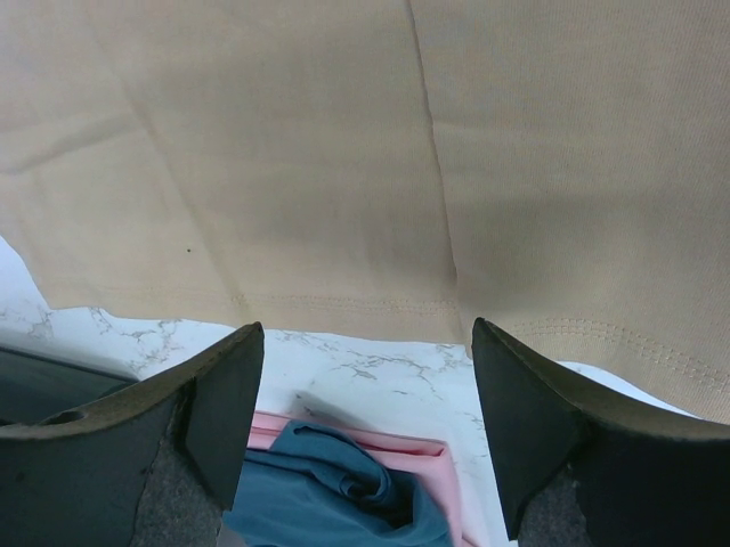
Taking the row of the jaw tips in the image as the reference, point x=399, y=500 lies below it.
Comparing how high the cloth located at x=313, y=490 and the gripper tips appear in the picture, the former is lower.
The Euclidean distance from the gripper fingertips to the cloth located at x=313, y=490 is 6.8 inches.
